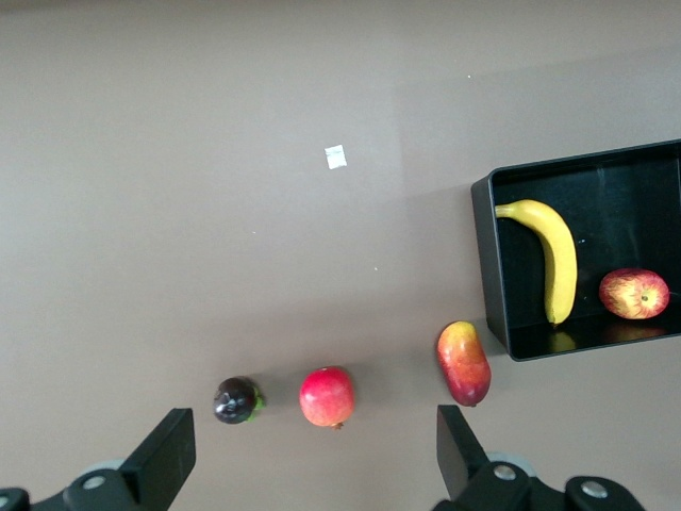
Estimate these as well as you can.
What distance separates the dark mangosteen from the camera?
56 cm
Find a small red apple. Give the pixel, then the depth in cm.
x=633, y=294, 54 cm
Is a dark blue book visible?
No
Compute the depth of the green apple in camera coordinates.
Green apple not visible
I want to know how far point x=492, y=258 is from the camera.
53 cm
How far away does the red pomegranate sit from the point where this was shot?
55 cm
What's the distance to the red-yellow mango from the camera position?
56 cm
